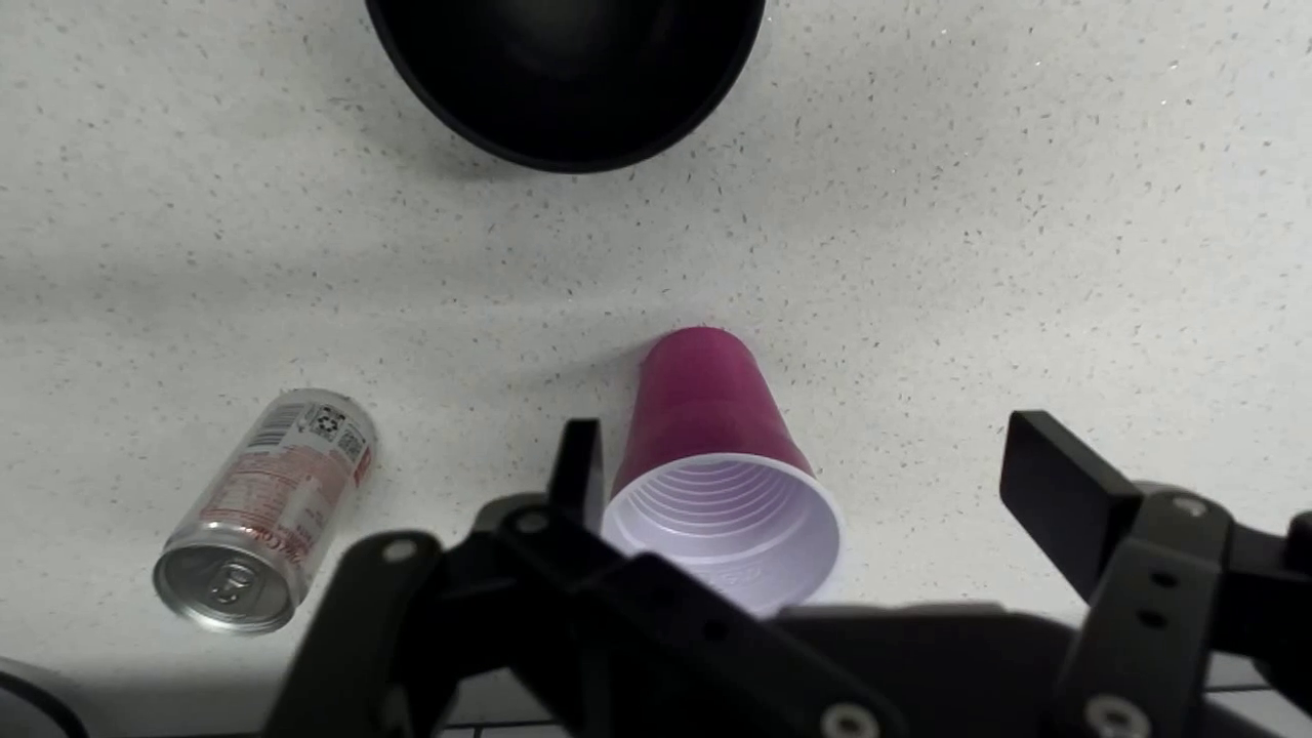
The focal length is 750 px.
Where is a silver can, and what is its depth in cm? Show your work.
Pixel: (271, 506)
Opposite edges: (206, 629), (325, 390)
Apparent size = √((325 − 206)² + (629 − 390)²) = 267 px
True size ≈ 11.3 cm
Distance from the camera = focal length × true size / apparent size = 750 × 11.3 / 267 = 31.7 cm
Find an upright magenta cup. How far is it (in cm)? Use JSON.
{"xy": [706, 411], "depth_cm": 28.1}
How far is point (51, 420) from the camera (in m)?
0.378
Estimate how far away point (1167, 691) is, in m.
0.071
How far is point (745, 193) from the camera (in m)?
0.324
